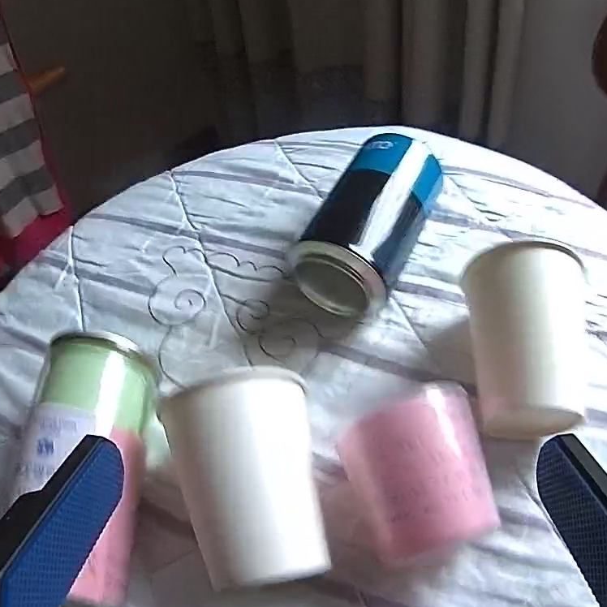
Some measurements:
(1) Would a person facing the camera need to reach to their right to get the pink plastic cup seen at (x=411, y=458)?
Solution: no
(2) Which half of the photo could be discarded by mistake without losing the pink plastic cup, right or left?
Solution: left
